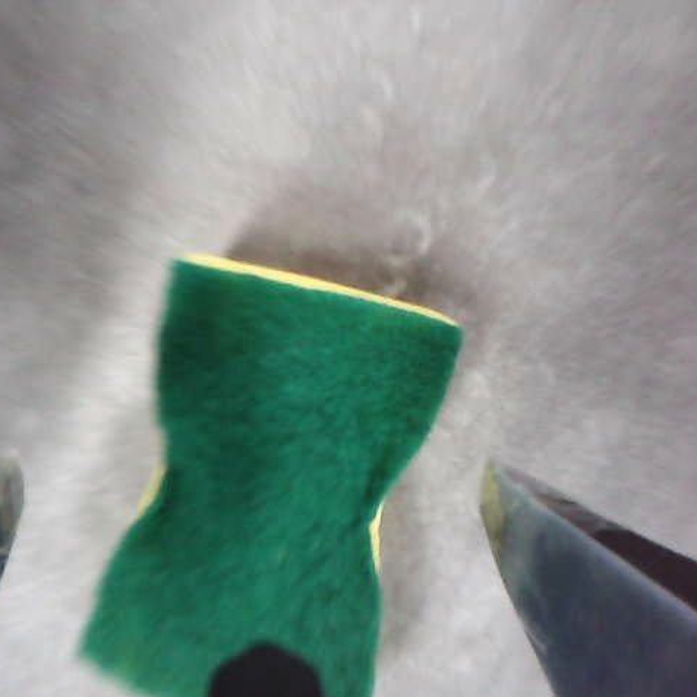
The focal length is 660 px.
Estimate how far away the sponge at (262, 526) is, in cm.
14.6
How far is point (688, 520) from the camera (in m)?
0.166
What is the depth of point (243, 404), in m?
0.145
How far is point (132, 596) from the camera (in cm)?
15.2
